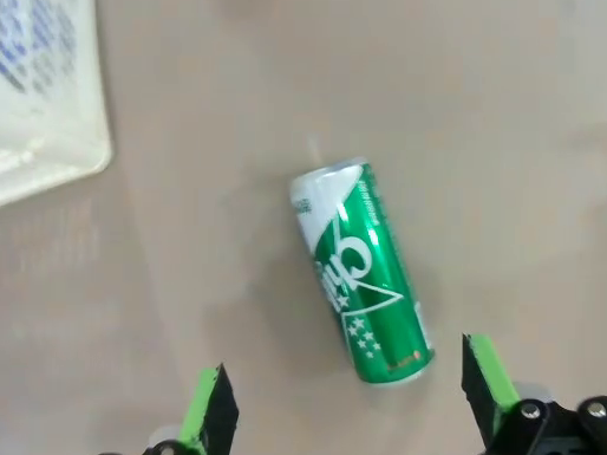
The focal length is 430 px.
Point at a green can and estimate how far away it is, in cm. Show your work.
Pixel: (347, 232)
Edges: (325, 168), (401, 381)
Span in pixels = √((401 − 325)² + (381 − 168)²) = 226 px
Real span ≈ 13.5 cm
Depth = focal length × real span ÷ span in pixels = 430 × 13.5 ÷ 226 = 25.7 cm
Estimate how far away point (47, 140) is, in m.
0.17
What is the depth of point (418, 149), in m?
0.29
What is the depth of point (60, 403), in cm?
26.9
